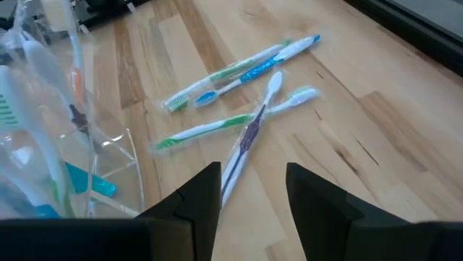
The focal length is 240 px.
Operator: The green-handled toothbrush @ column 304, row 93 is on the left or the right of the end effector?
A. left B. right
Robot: B
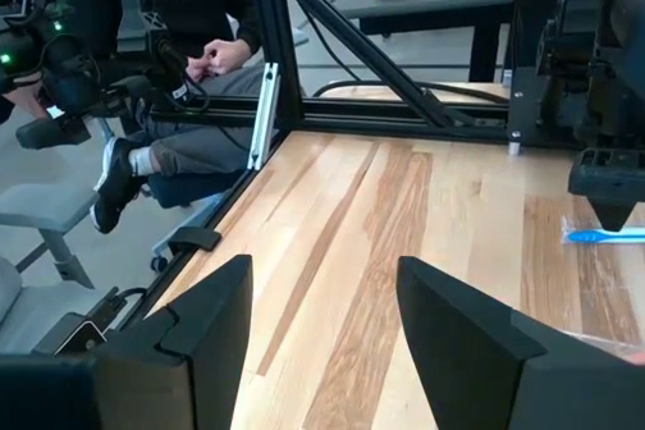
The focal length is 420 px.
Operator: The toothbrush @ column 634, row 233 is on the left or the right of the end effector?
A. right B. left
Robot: A
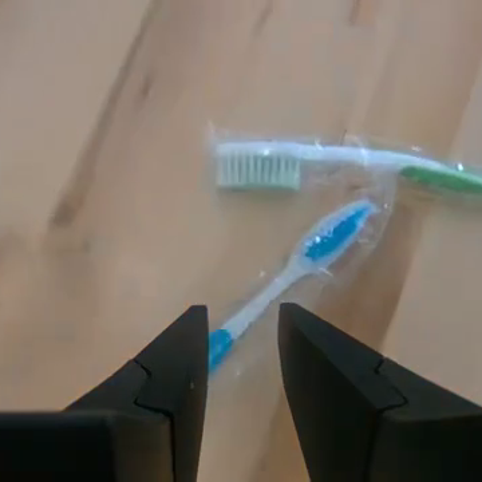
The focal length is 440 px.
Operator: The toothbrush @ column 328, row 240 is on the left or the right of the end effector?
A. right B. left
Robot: A
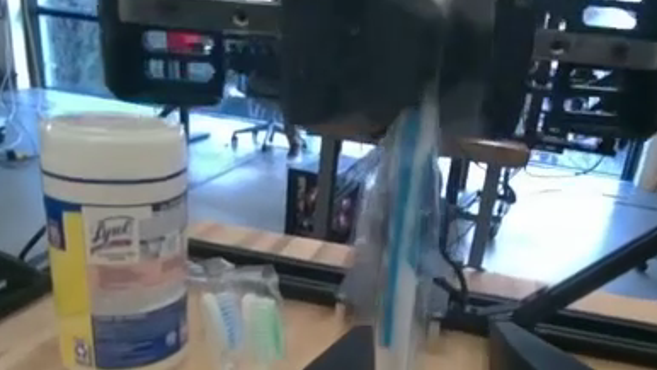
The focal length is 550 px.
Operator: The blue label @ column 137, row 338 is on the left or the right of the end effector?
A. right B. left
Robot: B
